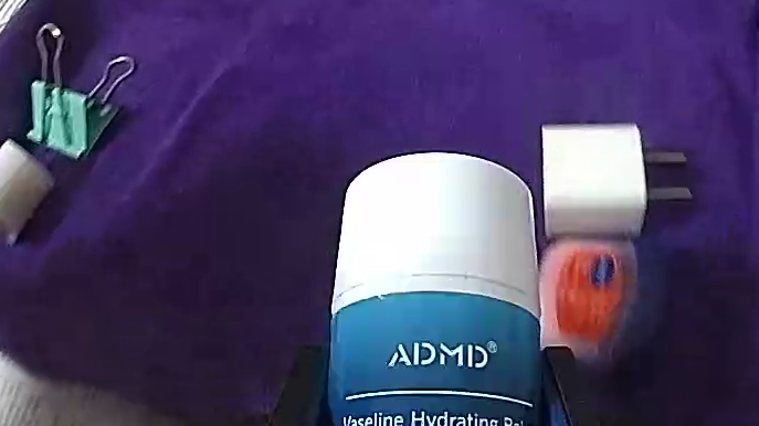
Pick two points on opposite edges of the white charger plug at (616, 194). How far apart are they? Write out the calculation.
Physical span ~ 3.2 cm
Edges: (616, 125), (616, 236)
Span in the image = 236 - 125 = 111 px
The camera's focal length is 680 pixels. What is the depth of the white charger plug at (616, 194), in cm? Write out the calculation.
Distance from the camera = focal length * physical span / span in the image = 680 * 3.2 / 111 = 19.6 cm
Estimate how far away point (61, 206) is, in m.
0.24
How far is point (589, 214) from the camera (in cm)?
18.5
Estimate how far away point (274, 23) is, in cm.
27.8
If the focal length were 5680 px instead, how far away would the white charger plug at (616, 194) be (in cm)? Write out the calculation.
Distance from the camera = focal length * physical span / span in the image = 5680 * 3.2 / 111 = 163.7 cm
